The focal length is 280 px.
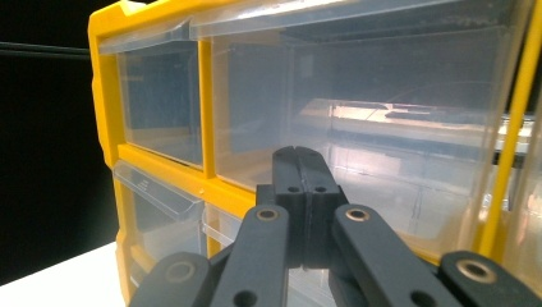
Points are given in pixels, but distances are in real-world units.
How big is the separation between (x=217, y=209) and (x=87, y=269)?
1.245 ft

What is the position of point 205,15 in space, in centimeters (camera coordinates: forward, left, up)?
(11.1, 2.6, 5.5)

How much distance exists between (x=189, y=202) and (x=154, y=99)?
0.085 meters

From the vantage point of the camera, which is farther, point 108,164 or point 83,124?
point 83,124

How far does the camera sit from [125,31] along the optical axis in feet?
0.594

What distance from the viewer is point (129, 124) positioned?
22.1 cm

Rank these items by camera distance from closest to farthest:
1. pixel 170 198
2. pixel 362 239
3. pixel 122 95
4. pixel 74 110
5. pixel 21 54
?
pixel 362 239 < pixel 170 198 < pixel 122 95 < pixel 21 54 < pixel 74 110

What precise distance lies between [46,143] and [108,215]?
36.3 cm

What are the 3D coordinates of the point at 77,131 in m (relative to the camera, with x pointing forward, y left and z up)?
(1.051, 0.736, 0.084)

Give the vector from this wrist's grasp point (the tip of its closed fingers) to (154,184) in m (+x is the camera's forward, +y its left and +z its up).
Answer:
(0.077, 0.088, -0.015)

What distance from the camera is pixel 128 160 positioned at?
0.719ft

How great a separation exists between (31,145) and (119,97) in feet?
3.337

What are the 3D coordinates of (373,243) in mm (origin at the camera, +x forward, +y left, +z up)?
(62, -23, -20)

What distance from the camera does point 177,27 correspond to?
0.424ft

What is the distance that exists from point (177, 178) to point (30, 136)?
43.13 inches

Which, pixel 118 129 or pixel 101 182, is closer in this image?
pixel 118 129

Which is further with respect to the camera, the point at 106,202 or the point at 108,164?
the point at 106,202

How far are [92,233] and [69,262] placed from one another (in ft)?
2.748

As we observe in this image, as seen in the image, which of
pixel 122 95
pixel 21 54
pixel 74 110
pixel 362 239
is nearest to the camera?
pixel 362 239

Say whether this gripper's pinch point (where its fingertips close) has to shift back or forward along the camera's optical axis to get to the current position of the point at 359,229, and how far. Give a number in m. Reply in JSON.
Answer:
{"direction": "back", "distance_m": 0.046}

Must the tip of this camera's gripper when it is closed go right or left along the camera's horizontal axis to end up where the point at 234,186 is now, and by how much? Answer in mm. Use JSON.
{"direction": "left", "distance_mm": 27}

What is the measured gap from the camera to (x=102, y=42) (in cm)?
20.6

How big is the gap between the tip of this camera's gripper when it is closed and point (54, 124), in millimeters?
1191

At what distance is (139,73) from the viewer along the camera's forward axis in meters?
0.204

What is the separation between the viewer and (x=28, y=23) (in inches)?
36.18

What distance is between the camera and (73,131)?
3.419ft

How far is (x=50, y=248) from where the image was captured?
1017 millimetres
